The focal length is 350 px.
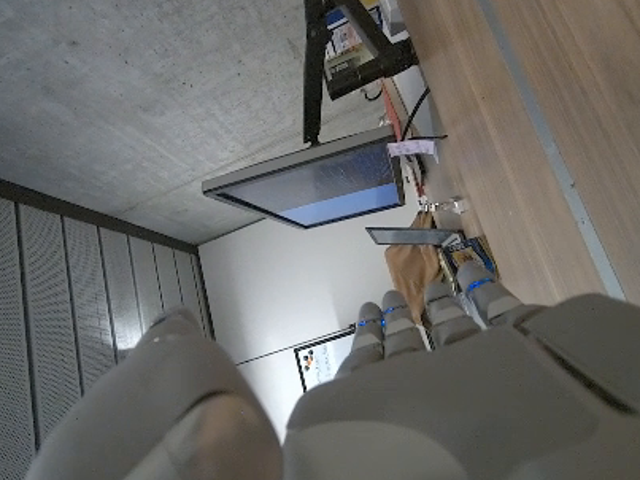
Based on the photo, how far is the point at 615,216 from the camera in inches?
8.67

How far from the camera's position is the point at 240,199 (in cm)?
76.1

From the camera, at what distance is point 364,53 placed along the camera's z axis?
1047 mm

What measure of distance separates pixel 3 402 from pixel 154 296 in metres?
0.895

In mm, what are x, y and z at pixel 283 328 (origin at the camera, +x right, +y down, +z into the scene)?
(-246, 550, 2335)

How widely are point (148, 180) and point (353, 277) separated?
1.282 meters

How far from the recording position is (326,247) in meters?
2.382

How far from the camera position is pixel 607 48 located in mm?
190

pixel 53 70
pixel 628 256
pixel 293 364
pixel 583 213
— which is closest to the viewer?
pixel 628 256

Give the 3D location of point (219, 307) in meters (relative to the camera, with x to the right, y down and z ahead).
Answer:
(-0.713, 0.448, 2.486)

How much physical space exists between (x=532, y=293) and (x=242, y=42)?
1.173 meters

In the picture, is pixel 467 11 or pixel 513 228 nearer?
pixel 467 11

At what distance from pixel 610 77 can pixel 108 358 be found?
6.380 feet

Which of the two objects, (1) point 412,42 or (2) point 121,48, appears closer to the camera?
(1) point 412,42

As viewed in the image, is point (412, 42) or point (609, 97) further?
point (412, 42)

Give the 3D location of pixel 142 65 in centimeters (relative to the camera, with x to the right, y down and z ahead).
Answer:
(-58.3, -51.9, 119.4)

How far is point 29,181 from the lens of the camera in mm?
1523

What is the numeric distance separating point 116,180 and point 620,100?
6.149 ft

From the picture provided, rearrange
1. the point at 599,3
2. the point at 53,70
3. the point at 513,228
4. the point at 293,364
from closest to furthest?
the point at 599,3, the point at 513,228, the point at 53,70, the point at 293,364

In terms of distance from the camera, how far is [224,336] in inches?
95.66

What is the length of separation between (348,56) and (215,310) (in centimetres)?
191.3

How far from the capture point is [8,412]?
3.931 feet

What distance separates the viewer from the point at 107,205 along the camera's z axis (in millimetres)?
1857
